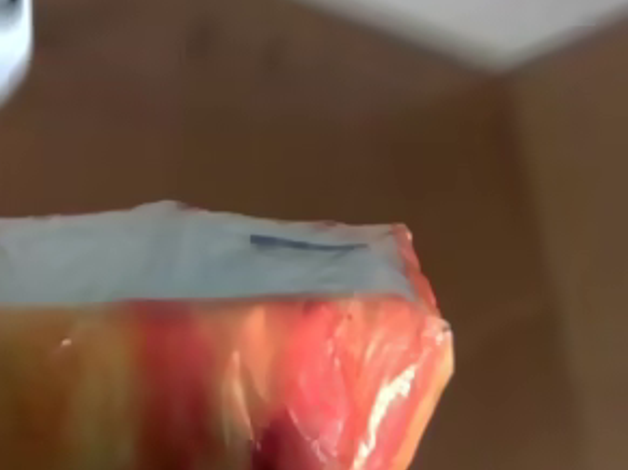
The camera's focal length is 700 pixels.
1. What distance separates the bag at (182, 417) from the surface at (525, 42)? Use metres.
About 0.945 metres, straight-line.
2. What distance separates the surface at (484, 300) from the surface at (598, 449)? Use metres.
About 0.284 metres, straight-line.
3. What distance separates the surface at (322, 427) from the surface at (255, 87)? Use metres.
About 0.528 metres, straight-line.
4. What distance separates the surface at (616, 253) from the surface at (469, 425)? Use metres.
About 0.313 metres, straight-line.
